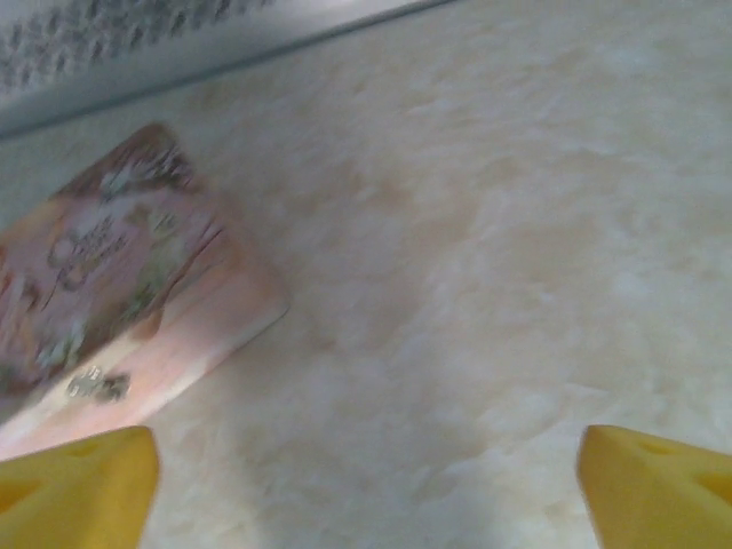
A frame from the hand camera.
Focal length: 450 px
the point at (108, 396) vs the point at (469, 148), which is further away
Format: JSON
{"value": "point at (469, 148)"}
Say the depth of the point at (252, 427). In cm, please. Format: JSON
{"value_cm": 30.6}
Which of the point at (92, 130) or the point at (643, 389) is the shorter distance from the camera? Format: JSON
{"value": "point at (643, 389)"}
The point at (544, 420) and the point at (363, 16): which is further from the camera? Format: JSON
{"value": "point at (363, 16)"}
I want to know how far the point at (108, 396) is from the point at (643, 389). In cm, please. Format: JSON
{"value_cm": 32.2}
